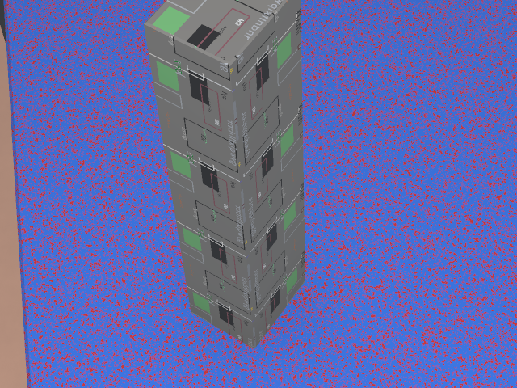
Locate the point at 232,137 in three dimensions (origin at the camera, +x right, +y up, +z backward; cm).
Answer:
(-1.0, 2.0, -46.8)

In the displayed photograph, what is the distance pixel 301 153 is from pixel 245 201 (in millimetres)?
43

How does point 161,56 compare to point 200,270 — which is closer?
point 161,56

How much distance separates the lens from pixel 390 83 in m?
0.688

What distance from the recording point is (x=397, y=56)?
0.699 meters

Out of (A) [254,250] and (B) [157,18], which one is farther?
(A) [254,250]

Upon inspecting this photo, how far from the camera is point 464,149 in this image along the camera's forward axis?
66.1 centimetres

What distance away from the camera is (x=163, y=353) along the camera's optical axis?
1.967 ft

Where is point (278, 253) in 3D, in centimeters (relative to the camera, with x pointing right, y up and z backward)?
(0.9, -2.6, -56.5)

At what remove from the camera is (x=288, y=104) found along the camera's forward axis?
1.627ft

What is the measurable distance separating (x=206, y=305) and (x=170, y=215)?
6.8cm

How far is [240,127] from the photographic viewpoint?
1.526ft

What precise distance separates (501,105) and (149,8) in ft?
0.672

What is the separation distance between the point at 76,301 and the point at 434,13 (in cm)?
26.0

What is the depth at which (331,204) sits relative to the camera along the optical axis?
64.4 centimetres

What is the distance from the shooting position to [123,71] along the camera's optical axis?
0.701 metres

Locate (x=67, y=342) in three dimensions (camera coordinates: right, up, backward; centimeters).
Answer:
(-9.0, -7.0, -60.5)

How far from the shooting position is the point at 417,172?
654 mm

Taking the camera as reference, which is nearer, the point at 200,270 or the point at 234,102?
the point at 234,102

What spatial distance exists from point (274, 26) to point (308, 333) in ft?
0.648

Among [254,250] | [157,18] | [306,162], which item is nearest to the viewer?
[157,18]

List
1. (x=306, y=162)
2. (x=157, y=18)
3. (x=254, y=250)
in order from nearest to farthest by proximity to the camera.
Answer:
(x=157, y=18) < (x=254, y=250) < (x=306, y=162)

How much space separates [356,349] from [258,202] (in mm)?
116
